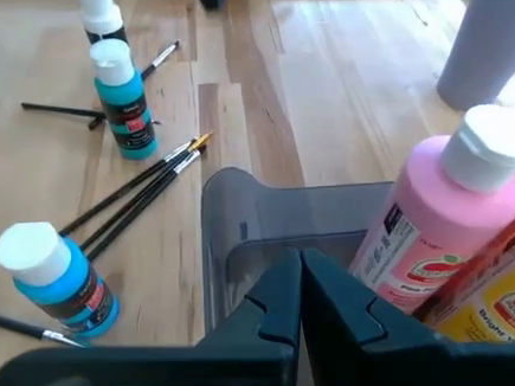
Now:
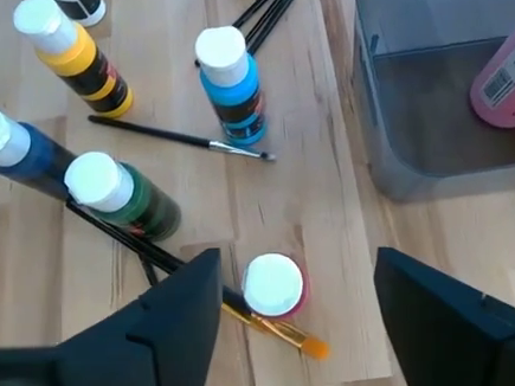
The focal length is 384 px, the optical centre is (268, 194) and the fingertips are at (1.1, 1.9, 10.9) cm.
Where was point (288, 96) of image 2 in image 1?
[150, 279]
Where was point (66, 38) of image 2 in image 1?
out of view
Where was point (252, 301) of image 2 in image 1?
out of view
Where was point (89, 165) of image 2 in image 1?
out of view
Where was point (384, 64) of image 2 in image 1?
[254, 252]
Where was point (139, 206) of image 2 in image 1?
out of view
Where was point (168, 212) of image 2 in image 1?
out of view
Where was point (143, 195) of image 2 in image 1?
out of view
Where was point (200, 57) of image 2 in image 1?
out of view
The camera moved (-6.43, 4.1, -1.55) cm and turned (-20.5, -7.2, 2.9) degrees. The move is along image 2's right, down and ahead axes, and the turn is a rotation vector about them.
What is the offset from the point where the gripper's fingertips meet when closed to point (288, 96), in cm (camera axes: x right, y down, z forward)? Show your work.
Match in image 1: (150, 279)
Lens distortion: small
With the camera's turn undone = (150, 279) rotated by (20.5, 7.2, -2.9) degrees = (204, 144)
Shift in x = 204 - 288 = -84 px
Pixels from centre = 204 - 268 = -64 px
Depth = (focal length * move right - pixels from centre * move ahead) / shift = (384 * (-6.43) - (-64) * (-1.55)) / (-84) = (-2469.12 - 99.2) / (-84) = -2568.32 / (-84) = 30.6 cm
Right of the camera = (x - centre x) * depth / focal length = (288 - 268) * 30.6 / 384 = 1.6 cm
Down from the camera = (y - centre y) * depth / focal length = (96 - 194) * 30.6 / 384 = -7.8 cm
Offset = (right, down, depth) - fingertips = (1.6, -7.8, 30.6) - (1.1, 1.9, 10.9) = (0.5, -9.7, 19.7) cm
Would closing now pinch that exact spot? no
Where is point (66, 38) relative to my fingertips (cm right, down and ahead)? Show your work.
Match in image 1: out of view, so can't triangulate
Depth by eye: about 23.0 cm
Right of the camera: about -12.2 cm
Down from the camera: about -9.5 cm
Offset = (right, down, depth) - fingertips = (-12.2, -9.5, 23.0) - (1.1, 1.9, 10.9) = (-13.3, -11.4, 12.1) cm
Would closing now pinch that exact spot? no
